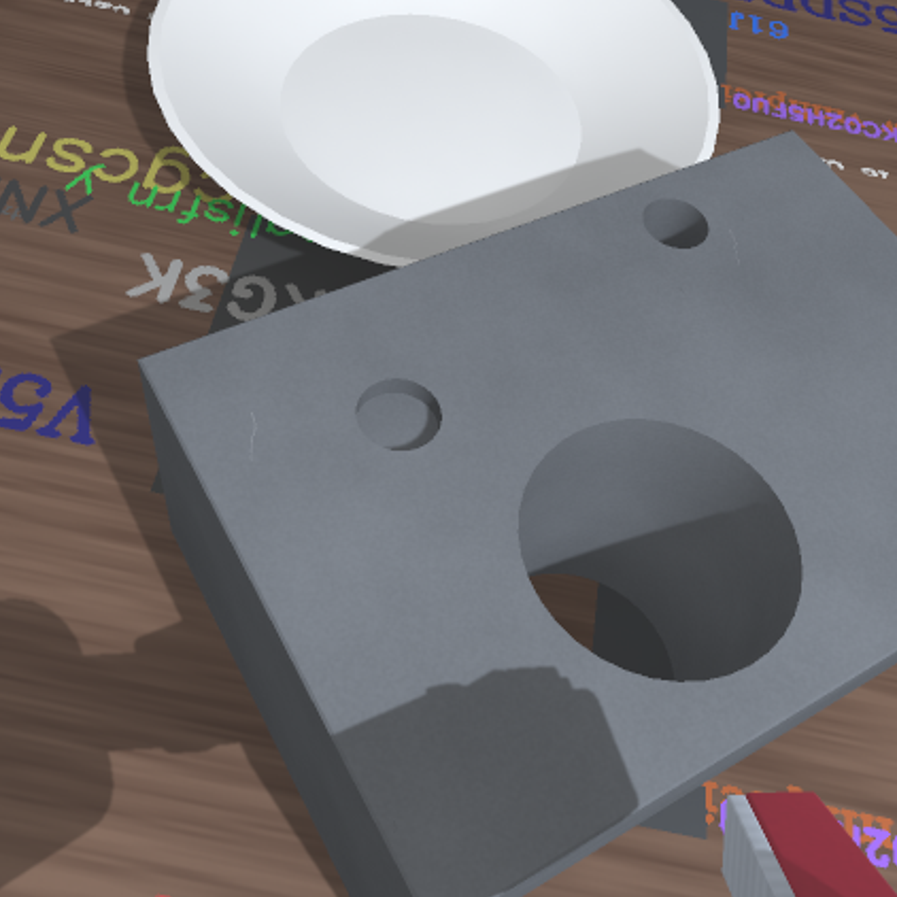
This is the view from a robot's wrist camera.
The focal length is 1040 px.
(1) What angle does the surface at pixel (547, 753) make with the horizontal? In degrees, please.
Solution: 0°
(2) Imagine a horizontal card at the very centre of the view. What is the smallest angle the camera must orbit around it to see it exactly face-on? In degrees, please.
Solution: 32°
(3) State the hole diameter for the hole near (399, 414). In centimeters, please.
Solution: 1.5cm
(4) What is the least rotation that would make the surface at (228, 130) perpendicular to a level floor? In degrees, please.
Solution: 55°
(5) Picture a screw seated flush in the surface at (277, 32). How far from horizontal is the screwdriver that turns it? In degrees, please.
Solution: 63°
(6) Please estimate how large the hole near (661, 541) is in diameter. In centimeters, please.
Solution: 4.7cm
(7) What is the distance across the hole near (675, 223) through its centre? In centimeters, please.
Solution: 1.4cm
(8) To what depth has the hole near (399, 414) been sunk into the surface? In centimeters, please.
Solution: 0.4cm
